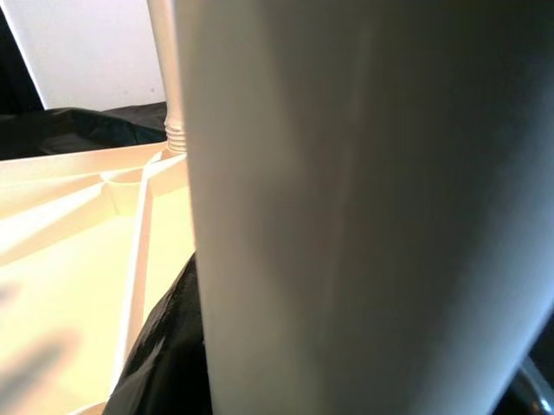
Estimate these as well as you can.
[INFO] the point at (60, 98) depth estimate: 0.664 m
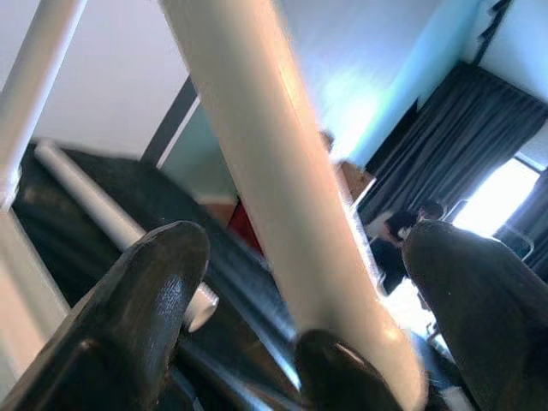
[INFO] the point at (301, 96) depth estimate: 0.085 m
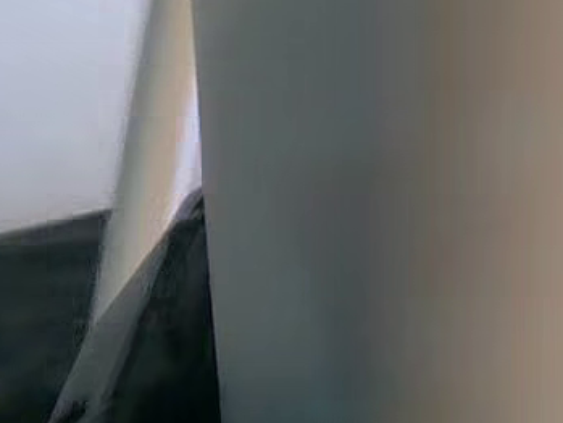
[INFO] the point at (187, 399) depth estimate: 0.062 m
